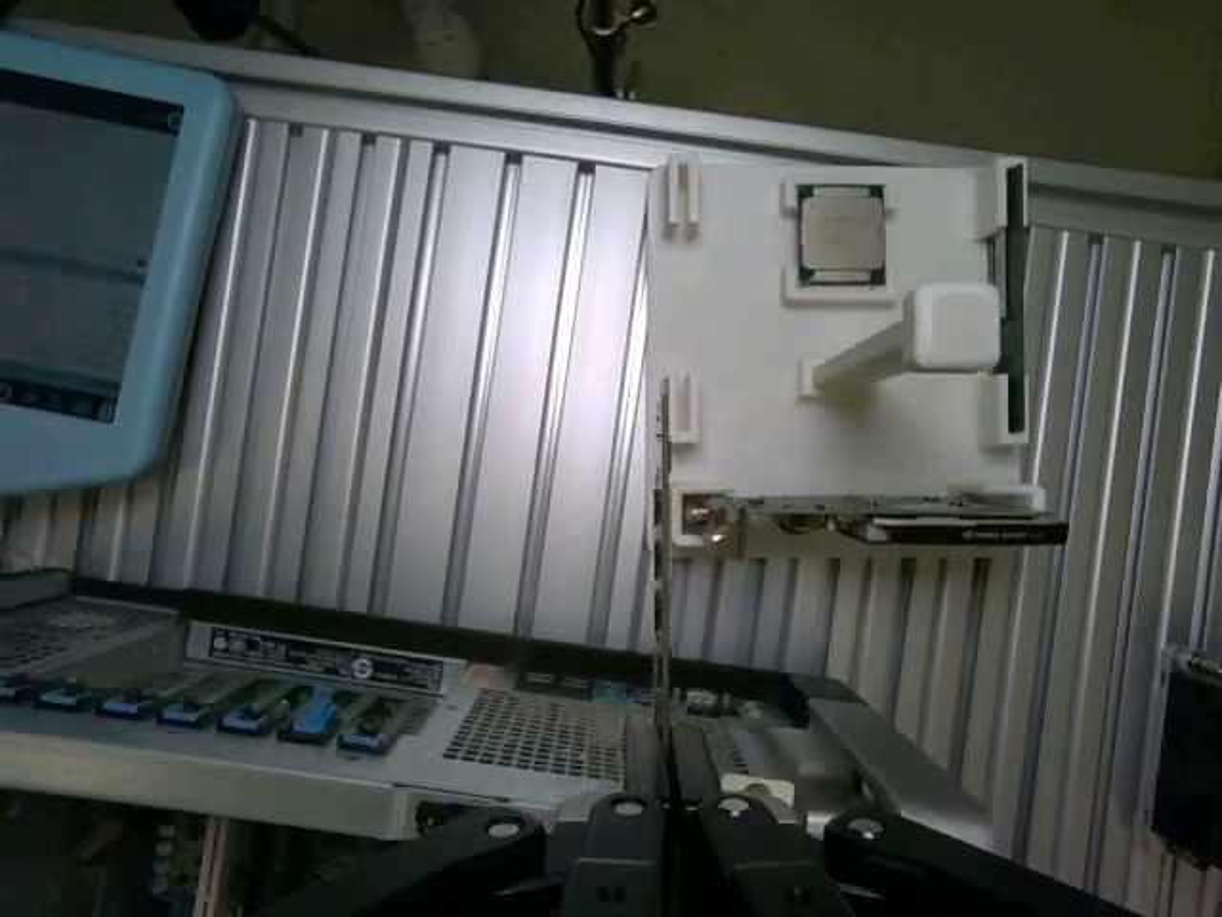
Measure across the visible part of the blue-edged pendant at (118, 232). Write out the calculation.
Physical span ~ 21.4 cm
Opposite edges: (118, 56), (118, 480)
Apparent span = 480 - 56 = 424 px
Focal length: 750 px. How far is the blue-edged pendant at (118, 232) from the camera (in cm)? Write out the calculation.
Depth = focal length * physical span / apparent span = 750 * 21.4 / 424 = 37.9 cm
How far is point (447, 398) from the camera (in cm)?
40.0
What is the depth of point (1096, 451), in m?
0.40
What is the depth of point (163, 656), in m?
0.36
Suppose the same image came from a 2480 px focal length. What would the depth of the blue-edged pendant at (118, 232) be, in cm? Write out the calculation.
Depth = focal length * physical span / apparent span = 2480 * 21.4 / 424 = 125.2 cm
